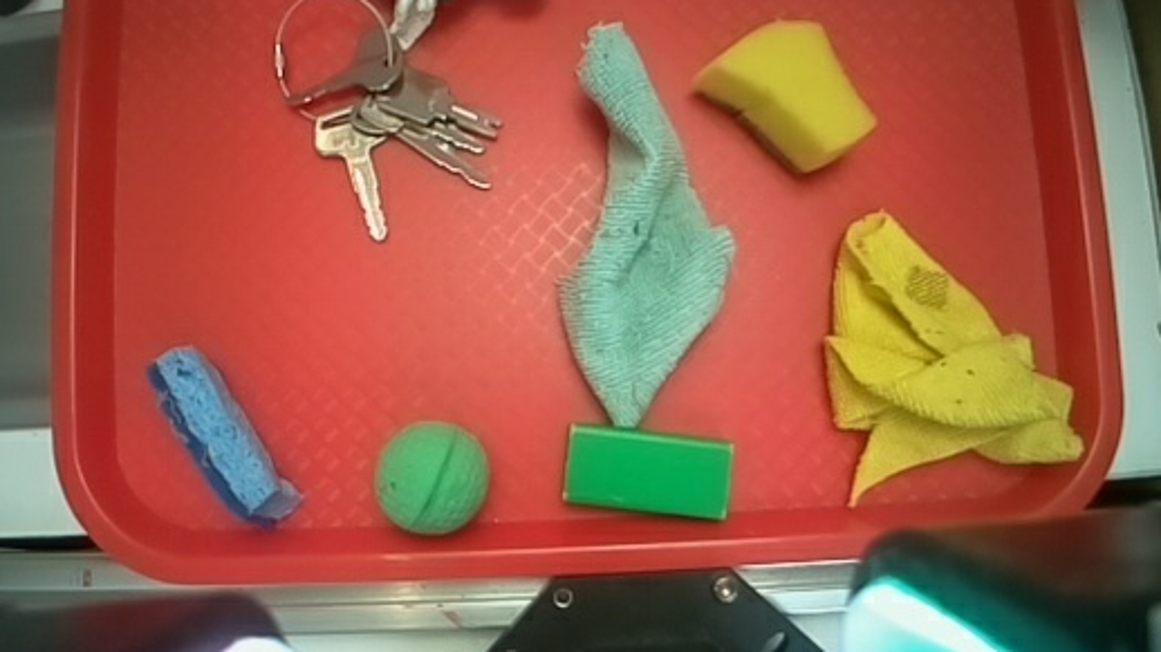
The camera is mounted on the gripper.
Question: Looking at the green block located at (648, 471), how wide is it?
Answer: I'd say 2.9 cm.

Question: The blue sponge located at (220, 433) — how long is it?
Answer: 7.2 cm, roughly.

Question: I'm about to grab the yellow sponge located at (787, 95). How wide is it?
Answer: Just about 4.0 cm.

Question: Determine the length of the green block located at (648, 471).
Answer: It's about 6.0 cm long.

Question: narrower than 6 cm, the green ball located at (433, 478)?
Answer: yes

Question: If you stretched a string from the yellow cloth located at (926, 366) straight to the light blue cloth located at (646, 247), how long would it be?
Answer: ~10.9 cm

